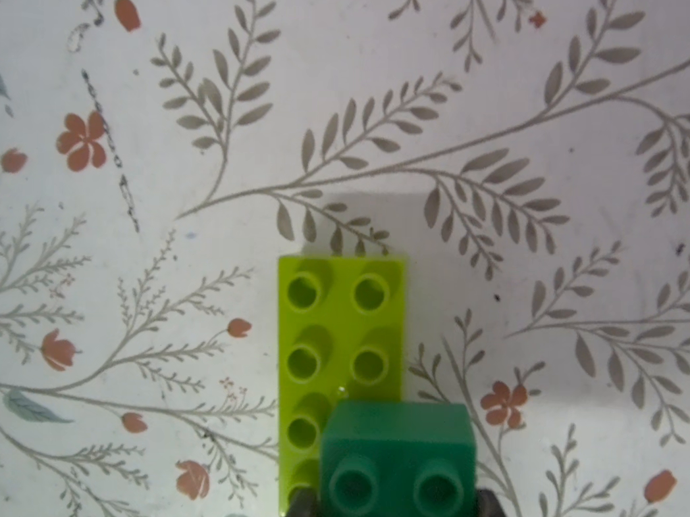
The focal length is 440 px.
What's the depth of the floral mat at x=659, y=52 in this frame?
10.9 cm.
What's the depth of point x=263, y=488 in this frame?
13.8 cm.
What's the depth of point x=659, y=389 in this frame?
11.3 cm.
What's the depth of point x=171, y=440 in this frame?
14.4 cm.
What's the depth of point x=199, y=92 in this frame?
13.6 cm.
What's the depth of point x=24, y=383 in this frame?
15.3 cm.
